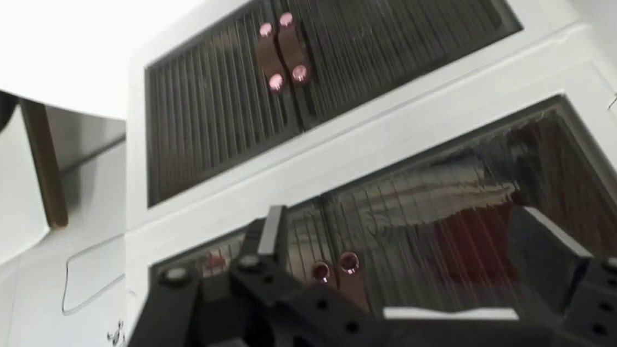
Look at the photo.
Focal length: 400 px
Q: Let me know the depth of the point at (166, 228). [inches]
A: Approximately 17.0 in.
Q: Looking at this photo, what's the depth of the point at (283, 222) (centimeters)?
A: Approximately 14.2 cm.
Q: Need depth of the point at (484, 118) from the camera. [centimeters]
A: Approximately 31.4 cm.
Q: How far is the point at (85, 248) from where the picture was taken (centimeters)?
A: Approximately 101.0 cm.
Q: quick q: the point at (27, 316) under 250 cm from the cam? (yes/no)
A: Yes.
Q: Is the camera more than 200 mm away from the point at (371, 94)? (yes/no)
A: Yes.
